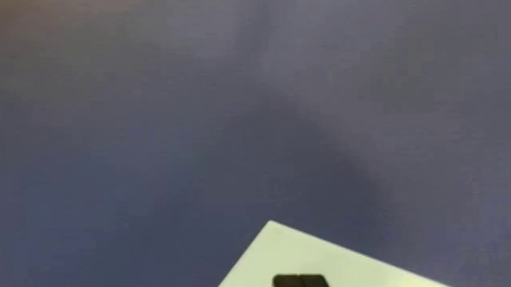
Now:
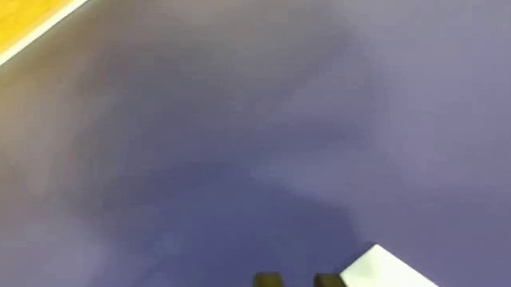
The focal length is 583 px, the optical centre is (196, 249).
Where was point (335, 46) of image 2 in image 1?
[168, 10]
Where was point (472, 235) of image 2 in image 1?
[392, 175]
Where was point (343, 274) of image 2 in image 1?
[234, 266]
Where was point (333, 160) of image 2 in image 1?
[191, 129]
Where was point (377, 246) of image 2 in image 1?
[271, 221]
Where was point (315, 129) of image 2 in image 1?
[161, 101]
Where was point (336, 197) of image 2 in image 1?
[204, 171]
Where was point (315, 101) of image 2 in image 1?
[155, 70]
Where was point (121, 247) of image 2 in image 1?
out of view
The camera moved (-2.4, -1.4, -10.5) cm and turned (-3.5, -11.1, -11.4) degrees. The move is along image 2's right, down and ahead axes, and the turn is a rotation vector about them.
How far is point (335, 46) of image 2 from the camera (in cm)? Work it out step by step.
In image 1: (168, 10)
Lens distortion: small
Without the rotation = (168, 10) rotated by (3.5, 11.1, 11.4) degrees = (336, -27)
Shift in y = -27 - 46 = -73 px
Pixels from centre = -27 - 249 = -276 px
Depth = (focal length × move down - pixels from centre × move ahead) / shift = (583 × (-1.4) - (-276) × (-10.5)) / (-73) = (-816.2 - 2898) / (-73) = -3714.2 / (-73) = 50.9 cm
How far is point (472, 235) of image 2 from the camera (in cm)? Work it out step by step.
In image 1: (392, 175)
Lens distortion: small
Without the rotation = (392, 175) rotated by (3.5, 11.1, 11.4) degrees = (546, 186)
Shift in x = 546 - 472 = 74 px
Pixels from centre = 546 - 196 = 350 px
Depth = (focal length × move right - pixels from centre × move ahead) / shift = (583 × (-2.4) - 350 × (-10.5)) / 74 = (-1399.2 - (-3675)) / 74 = 2275.8 / 74 = 30.8 cm
